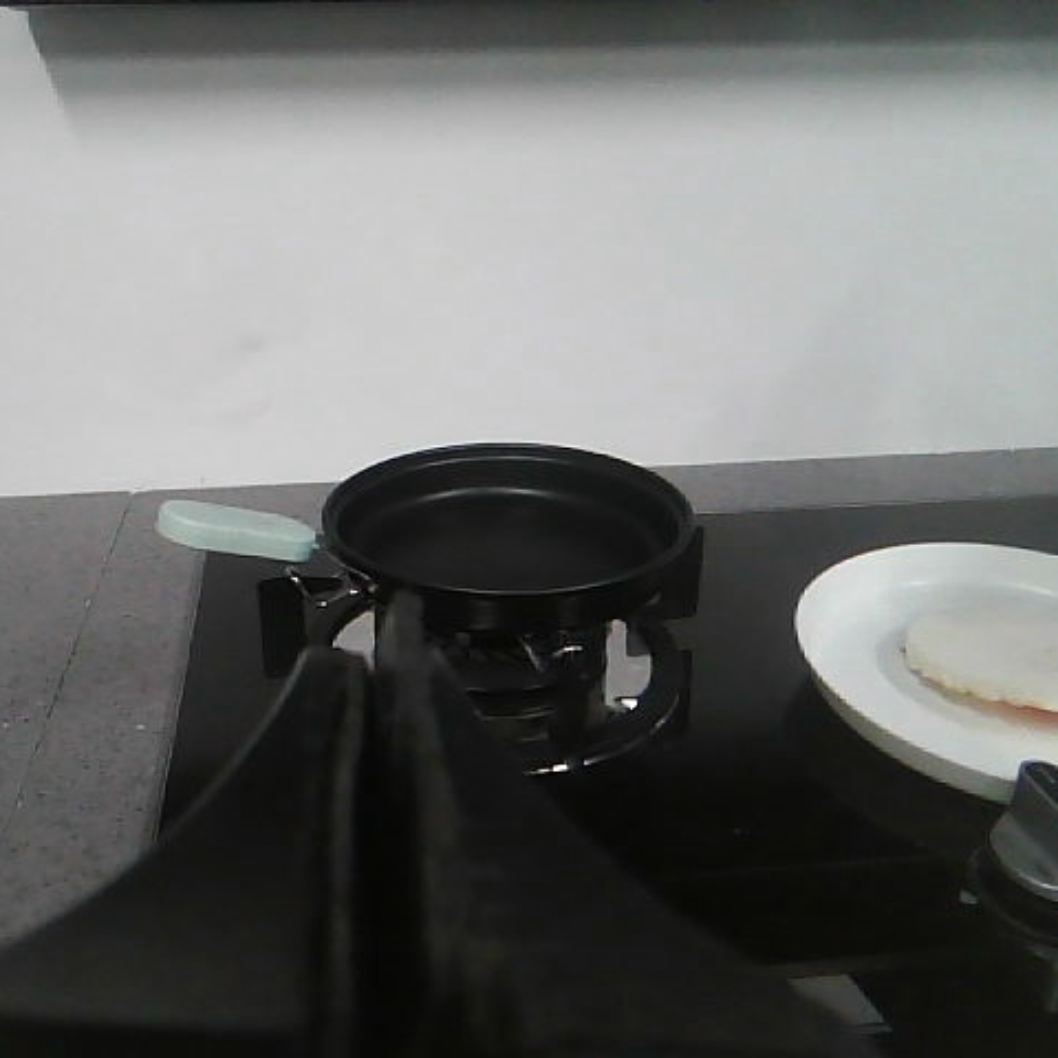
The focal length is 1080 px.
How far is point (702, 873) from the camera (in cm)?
39.6
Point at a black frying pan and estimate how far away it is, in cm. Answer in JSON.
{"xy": [516, 538], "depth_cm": 54.2}
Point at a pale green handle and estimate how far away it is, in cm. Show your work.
Location: (208, 527)
Endpoints: (157, 519), (316, 543)
Apparent size = √((316 - 157)² + (543 - 519)²) = 161 px
True size ≈ 6.4 cm
Distance = focal length · true size / apparent size = 1080 · 6.4 / 161 = 42.9 cm
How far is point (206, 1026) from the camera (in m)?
0.053
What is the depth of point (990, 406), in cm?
79.9
